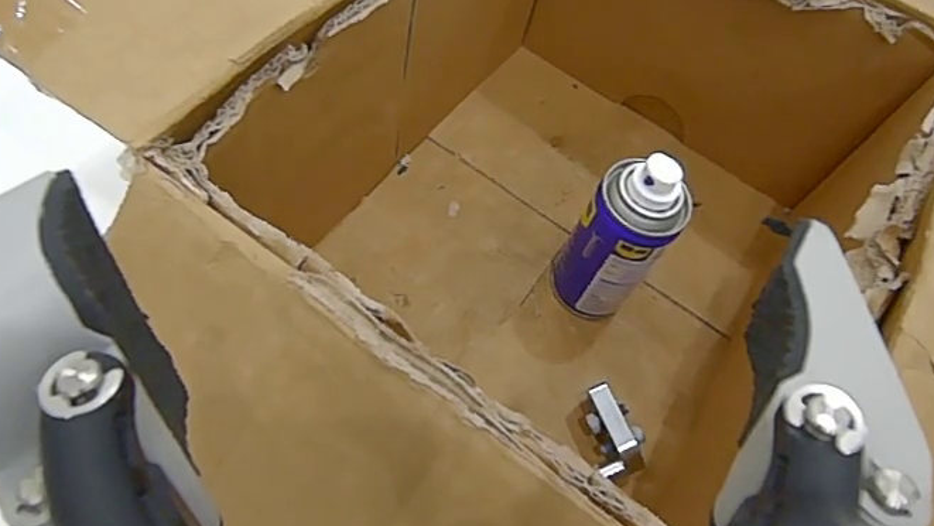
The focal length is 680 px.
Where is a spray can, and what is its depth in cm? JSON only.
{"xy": [636, 214], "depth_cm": 30.5}
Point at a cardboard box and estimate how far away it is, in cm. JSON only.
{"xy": [372, 23], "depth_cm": 28.7}
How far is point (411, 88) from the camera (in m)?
0.360
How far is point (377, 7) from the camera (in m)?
0.284
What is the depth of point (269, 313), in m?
0.192
